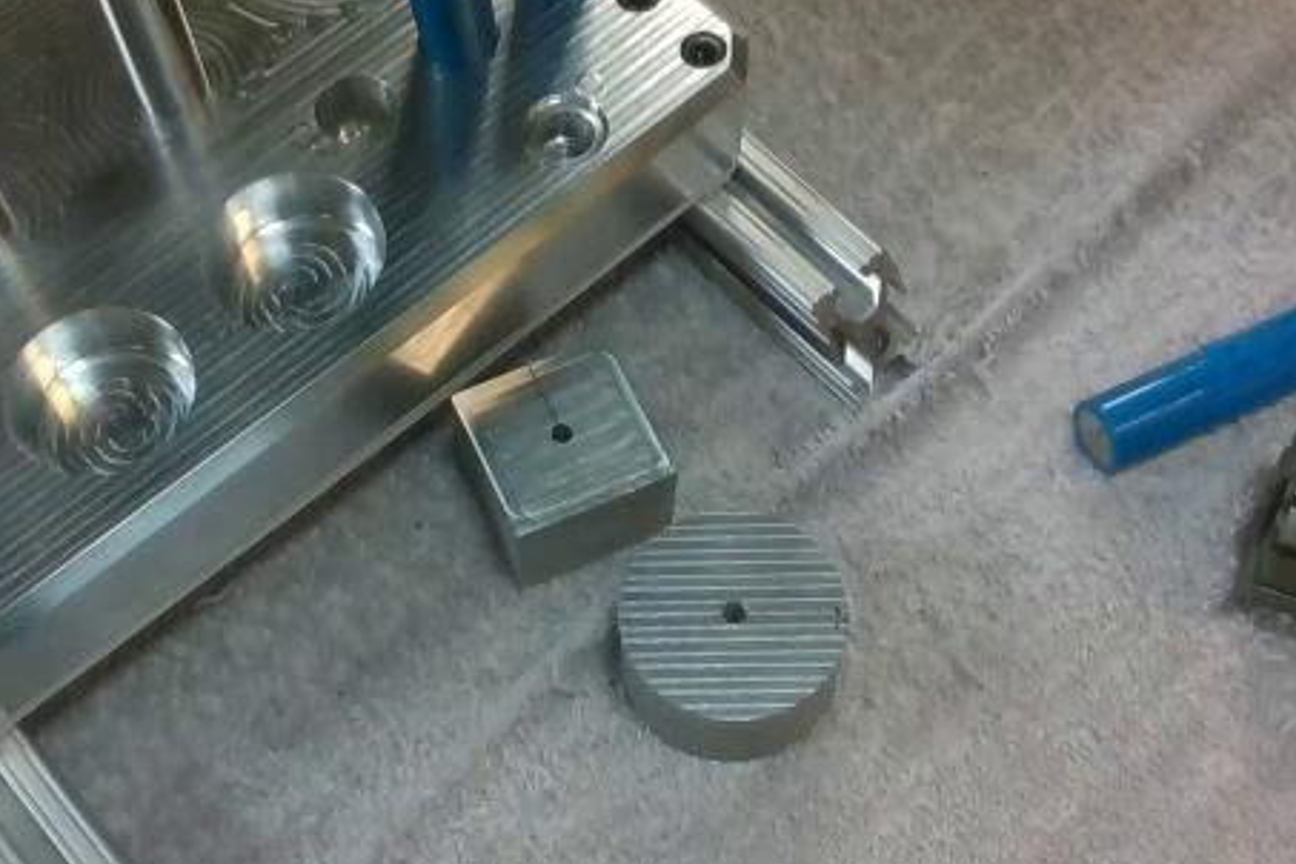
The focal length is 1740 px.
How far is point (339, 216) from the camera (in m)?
0.387
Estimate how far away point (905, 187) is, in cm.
44.7
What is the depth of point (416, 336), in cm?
38.2
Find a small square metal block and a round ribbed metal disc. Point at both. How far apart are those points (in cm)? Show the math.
Small square metal block: pixel (573, 473), depth ≈ 38.9 cm
Round ribbed metal disc: pixel (733, 616), depth ≈ 37.4 cm
Difference across the image ≈ 4.6 cm
Depth difference = 38.9 − 37.4 = 1.5 cm
Distance = √(difference across the image² + depth difference²) = √(4.6² + 1.5²) = 4.8 cm
